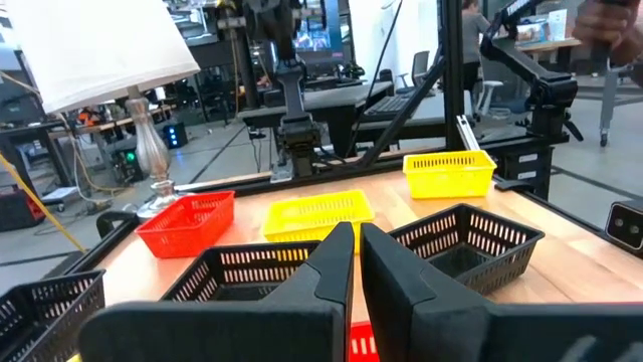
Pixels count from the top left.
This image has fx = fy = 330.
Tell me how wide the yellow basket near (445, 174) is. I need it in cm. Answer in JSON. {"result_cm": 14.1}
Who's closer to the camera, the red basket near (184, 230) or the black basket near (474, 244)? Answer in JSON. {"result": "black basket"}
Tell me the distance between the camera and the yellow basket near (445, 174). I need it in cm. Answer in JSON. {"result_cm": 56.2}
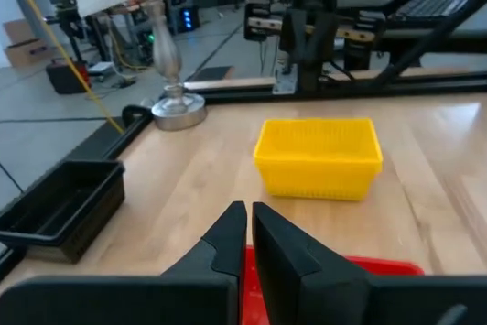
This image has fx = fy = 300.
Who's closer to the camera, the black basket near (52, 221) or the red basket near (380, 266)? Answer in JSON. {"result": "red basket"}
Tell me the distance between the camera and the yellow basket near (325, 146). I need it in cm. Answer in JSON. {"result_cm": 46.6}
